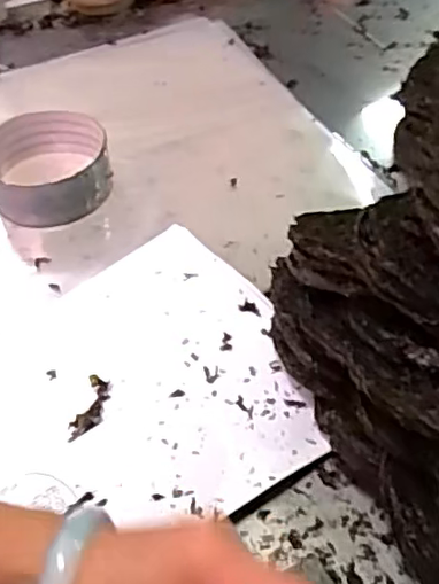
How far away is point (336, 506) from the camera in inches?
29.40

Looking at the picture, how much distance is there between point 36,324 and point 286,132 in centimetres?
51.9

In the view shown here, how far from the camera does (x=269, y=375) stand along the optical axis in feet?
2.681

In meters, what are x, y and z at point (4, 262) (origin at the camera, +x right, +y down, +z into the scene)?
(-0.310, -0.043, 0.981)

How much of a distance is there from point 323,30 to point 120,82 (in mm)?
449

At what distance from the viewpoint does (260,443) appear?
30.07 inches

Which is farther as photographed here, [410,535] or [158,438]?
[158,438]

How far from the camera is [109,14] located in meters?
1.469

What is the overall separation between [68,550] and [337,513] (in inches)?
18.24

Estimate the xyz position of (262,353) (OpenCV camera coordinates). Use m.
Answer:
(0.048, 0.072, 0.838)

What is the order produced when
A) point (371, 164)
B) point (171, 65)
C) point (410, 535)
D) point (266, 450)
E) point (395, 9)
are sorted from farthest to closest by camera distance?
point (395, 9)
point (171, 65)
point (371, 164)
point (266, 450)
point (410, 535)

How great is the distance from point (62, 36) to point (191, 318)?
0.857 m

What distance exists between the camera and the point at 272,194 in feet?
3.469

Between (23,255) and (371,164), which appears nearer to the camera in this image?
(23,255)

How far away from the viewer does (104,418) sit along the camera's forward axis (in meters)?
0.794

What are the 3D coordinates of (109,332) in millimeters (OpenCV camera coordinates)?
(-140, 50, 875)

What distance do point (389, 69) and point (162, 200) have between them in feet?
1.777

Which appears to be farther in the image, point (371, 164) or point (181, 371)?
point (371, 164)

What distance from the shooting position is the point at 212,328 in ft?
2.885

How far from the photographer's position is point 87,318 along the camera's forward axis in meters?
0.889

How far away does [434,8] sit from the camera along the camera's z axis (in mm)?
1446

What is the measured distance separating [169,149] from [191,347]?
0.404 meters

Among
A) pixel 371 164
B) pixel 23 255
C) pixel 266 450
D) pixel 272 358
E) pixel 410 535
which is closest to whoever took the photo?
pixel 410 535
